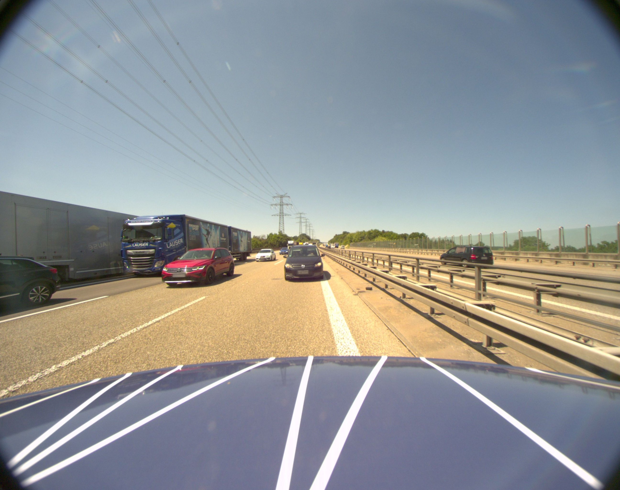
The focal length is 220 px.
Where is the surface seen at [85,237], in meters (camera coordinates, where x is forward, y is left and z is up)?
(11.68, 12.11, 0.55)

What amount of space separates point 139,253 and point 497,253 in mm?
21303

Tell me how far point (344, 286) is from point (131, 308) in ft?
22.8

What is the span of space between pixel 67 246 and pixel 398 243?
62.1 meters

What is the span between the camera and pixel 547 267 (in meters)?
18.6

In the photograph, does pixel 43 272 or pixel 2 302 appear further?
pixel 43 272

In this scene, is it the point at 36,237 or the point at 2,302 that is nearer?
the point at 2,302

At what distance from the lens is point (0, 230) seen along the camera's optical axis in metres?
8.51

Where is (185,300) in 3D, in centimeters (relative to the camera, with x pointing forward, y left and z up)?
(718, 414, -175)

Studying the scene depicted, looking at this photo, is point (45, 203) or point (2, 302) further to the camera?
point (45, 203)

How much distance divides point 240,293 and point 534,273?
17541mm

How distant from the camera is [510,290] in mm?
4776

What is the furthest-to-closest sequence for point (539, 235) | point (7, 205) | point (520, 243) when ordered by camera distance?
point (520, 243), point (539, 235), point (7, 205)

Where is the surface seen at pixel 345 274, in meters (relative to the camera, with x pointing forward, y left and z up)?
(11.58, -1.84, -1.43)

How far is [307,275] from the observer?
9.19m

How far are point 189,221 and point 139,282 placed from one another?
17.5ft

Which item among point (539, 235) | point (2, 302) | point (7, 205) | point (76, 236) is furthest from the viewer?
point (539, 235)

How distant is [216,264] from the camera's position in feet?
33.5

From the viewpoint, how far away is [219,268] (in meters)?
10.4

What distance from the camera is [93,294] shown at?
8.71 m

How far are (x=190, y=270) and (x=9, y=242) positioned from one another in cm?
710

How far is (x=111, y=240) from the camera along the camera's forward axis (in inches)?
519

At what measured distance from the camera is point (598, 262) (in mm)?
17151
